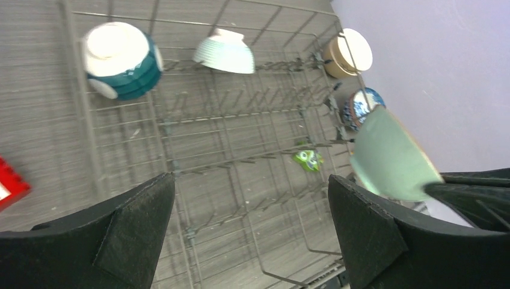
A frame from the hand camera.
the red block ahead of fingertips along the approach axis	8.9 cm
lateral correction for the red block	left
